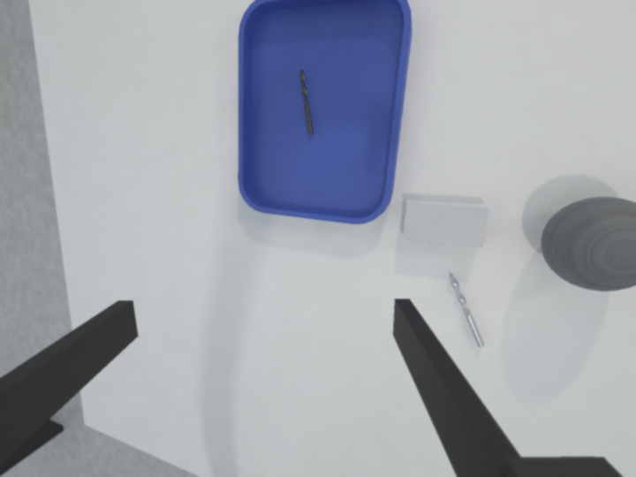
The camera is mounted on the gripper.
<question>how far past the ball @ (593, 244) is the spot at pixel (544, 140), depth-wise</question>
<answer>Approx. 4.6 cm</answer>
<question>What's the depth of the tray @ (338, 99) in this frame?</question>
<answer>Approx. 27.4 cm</answer>
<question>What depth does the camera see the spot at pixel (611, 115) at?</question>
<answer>Approx. 21.9 cm</answer>
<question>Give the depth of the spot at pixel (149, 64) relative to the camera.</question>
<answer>Approx. 33.3 cm</answer>
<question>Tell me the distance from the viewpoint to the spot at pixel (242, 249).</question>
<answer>Approx. 34.3 cm</answer>
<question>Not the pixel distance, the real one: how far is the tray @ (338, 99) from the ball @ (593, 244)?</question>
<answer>Approx. 21.3 cm</answer>
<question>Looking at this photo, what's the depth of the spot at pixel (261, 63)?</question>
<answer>Approx. 29.0 cm</answer>
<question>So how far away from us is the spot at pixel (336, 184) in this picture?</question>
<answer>Approx. 29.0 cm</answer>
